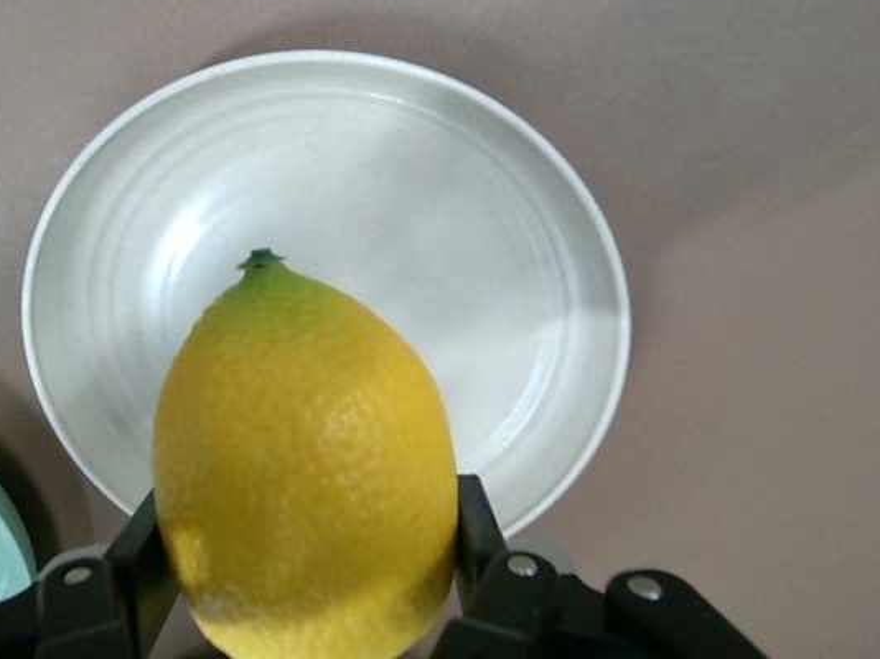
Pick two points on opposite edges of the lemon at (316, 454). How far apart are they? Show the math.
Physical size: about 5.8 cm
Opposite edges: (154, 454), (452, 454)
Size in pixels = 452 - 154 = 298 px
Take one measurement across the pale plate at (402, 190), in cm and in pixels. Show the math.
Physical size: about 20.1 cm
Opposite edges: (27, 269), (626, 305)
Size in pixels = sqrt((626 - 27)^2 + (305 - 269)^2) = 600 px
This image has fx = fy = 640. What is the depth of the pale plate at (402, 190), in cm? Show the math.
Depth = focal length * physical size / size in pixels = 640 * 20.1 / 600 = 21.4 cm
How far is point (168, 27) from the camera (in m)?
0.201
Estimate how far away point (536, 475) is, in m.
0.237
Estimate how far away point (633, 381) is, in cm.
24.6
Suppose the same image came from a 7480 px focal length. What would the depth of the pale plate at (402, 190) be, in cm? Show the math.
Depth = focal length * physical size / size in pixels = 7480 * 20.1 / 600 = 250.6 cm
